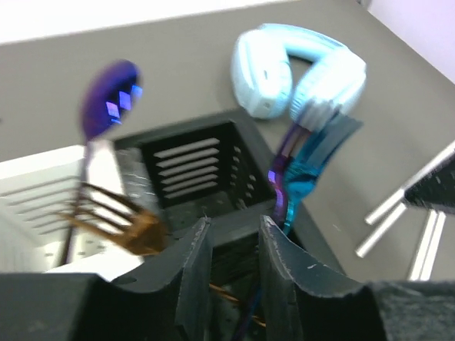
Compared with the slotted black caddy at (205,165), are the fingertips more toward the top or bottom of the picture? bottom
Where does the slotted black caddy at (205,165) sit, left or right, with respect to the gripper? left
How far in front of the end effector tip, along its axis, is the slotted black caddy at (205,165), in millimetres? 104
